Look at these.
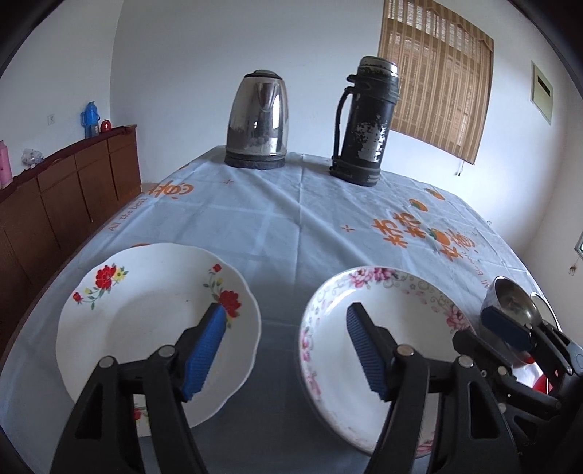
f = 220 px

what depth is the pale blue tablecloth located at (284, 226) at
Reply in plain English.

12.3 inches.

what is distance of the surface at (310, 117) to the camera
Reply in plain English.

Maybe 59.1 inches.

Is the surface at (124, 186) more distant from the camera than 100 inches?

no

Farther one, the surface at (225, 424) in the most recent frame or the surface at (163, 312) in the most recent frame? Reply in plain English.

I think the surface at (163, 312) in the most recent frame.

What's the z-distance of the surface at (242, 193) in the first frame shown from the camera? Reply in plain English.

That's 14.9 inches.

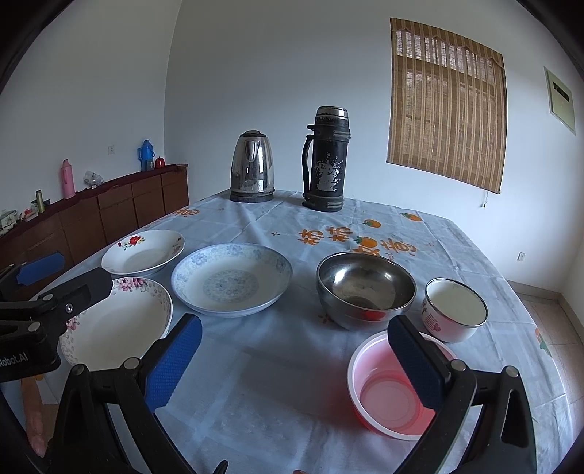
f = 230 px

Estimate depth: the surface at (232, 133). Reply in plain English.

That's 77.5 inches.

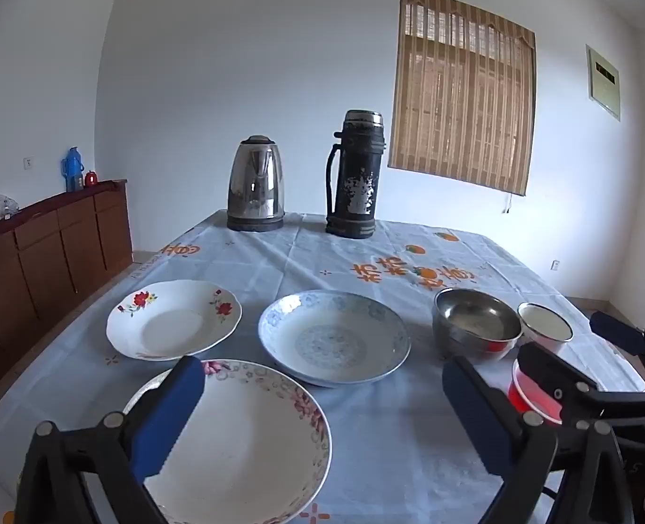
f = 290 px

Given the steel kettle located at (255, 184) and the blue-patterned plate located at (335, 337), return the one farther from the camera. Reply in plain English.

The steel kettle is the farther one.

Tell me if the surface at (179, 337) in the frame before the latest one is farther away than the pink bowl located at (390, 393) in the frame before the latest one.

no

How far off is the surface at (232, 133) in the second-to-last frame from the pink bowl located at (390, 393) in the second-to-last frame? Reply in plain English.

Close to 92.1 inches.

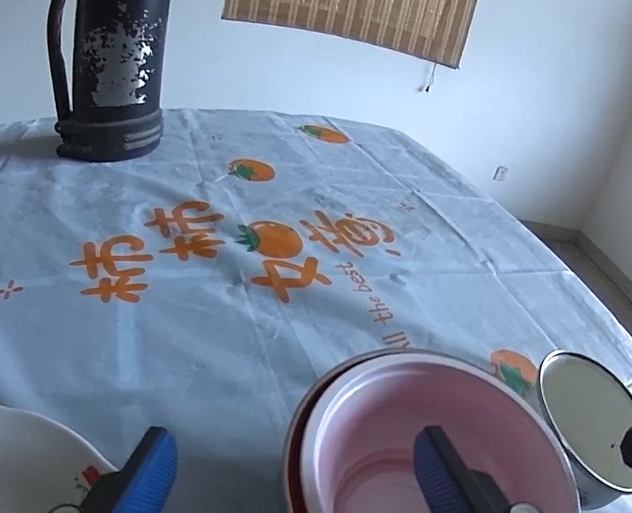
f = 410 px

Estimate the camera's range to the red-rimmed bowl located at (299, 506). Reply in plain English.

Estimated at 4.2 inches.

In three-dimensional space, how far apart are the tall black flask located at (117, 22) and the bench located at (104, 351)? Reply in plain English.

Around 13.2 inches, point to point.

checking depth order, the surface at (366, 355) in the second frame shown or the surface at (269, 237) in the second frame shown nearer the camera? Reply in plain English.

It's the surface at (366, 355) in the second frame shown.

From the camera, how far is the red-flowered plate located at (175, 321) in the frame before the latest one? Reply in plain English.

13.4 inches, roughly.

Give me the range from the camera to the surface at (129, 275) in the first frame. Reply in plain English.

It's 7.0 inches away.

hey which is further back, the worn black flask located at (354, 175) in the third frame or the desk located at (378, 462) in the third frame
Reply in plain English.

My answer is the worn black flask.

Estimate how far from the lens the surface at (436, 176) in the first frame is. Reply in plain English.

62.9 inches or so.

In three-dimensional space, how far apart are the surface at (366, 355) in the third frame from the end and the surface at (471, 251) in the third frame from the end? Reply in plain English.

Looks like 21.7 inches.

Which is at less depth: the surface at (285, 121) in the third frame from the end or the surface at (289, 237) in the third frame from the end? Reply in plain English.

It looks like the surface at (289, 237) in the third frame from the end is nearer.

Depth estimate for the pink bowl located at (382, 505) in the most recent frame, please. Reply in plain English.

Maybe 6.1 inches.

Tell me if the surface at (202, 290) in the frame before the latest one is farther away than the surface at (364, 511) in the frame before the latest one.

yes

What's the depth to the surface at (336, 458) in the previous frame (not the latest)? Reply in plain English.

Somewhere near 7.8 inches.

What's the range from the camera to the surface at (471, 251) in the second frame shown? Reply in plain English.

I'd estimate 19.5 inches.

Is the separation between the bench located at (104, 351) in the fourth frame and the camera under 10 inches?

yes

